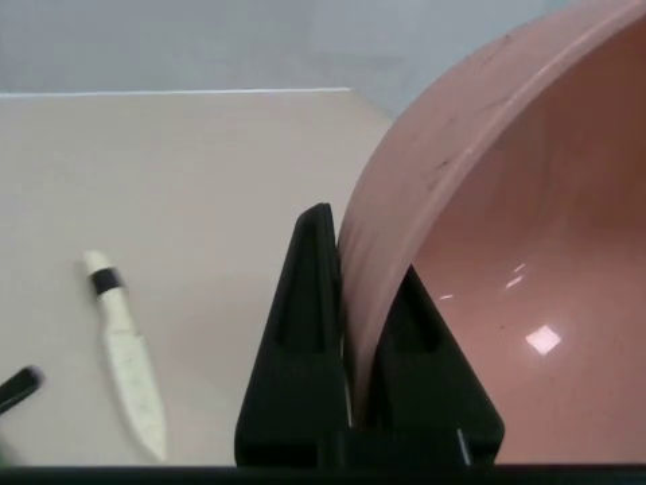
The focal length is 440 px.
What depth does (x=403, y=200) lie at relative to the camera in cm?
8.1

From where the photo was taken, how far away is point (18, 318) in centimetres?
34.3

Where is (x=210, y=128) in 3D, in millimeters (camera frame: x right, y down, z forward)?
(-178, -178, 687)

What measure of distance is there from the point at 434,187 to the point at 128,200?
1.602 feet

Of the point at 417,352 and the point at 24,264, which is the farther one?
the point at 24,264

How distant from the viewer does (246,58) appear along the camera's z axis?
2.552 ft

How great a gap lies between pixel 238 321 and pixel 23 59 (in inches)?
18.90

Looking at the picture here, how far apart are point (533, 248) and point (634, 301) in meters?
0.04

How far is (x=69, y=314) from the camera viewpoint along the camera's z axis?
14.09 inches

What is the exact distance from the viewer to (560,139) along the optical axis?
0.14 metres

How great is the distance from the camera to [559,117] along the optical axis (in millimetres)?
133

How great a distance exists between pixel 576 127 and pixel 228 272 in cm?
36.4

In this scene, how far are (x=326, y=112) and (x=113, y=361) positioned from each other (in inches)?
25.81

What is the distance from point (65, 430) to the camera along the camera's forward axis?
0.945 feet

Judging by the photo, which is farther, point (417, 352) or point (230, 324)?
point (230, 324)

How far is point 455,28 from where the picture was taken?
1055mm

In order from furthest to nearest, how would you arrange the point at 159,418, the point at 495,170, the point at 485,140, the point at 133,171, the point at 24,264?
the point at 133,171 > the point at 24,264 > the point at 159,418 > the point at 495,170 > the point at 485,140

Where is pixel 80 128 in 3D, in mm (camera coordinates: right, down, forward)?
(-331, -154, 585)

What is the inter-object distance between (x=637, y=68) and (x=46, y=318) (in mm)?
402

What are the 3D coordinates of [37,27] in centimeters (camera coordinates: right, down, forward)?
(-37.2, -27.9, 55.7)

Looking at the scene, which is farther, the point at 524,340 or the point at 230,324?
the point at 230,324

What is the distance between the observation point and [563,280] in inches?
6.32

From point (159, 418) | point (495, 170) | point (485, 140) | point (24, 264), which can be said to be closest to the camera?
point (485, 140)
